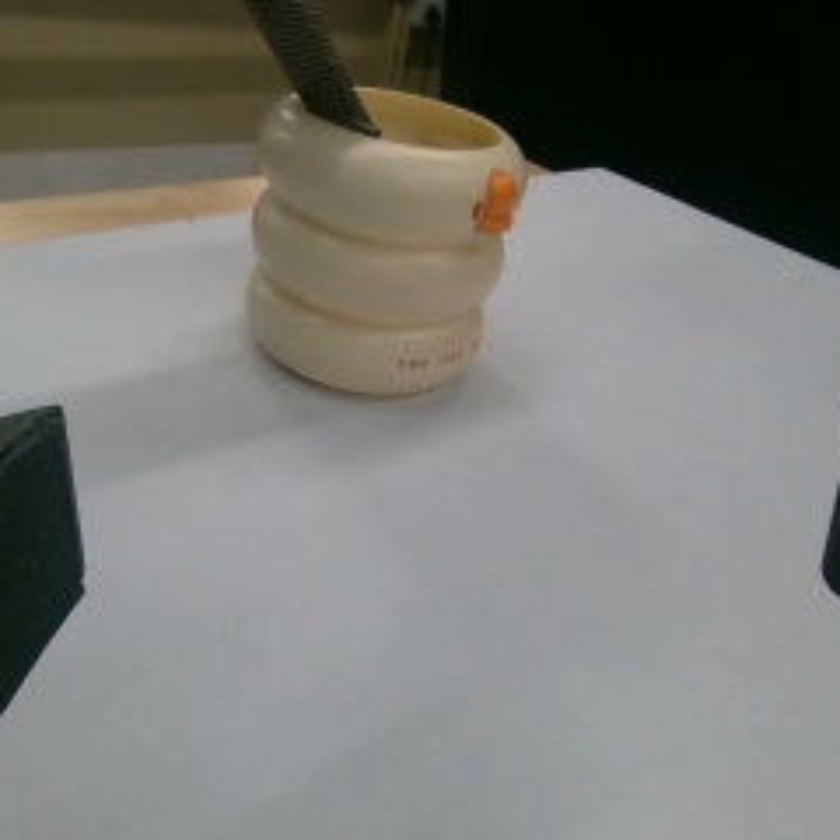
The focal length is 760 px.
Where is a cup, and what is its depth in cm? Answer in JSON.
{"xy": [383, 211], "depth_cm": 25.8}
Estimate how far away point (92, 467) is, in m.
0.253
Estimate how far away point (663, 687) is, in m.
0.217
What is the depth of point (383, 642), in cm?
21.4
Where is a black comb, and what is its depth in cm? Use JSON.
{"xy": [302, 36], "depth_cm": 24.8}
